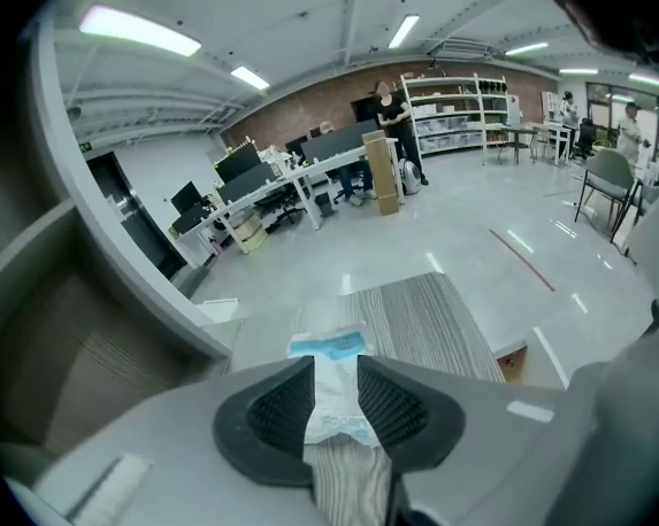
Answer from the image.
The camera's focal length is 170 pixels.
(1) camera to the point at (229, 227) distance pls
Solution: 233.7 centimeters
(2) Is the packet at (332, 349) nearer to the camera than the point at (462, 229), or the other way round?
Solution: The packet at (332, 349)
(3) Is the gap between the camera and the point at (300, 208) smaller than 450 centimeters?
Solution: Yes
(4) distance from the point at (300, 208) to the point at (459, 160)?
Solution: 345.8 centimeters
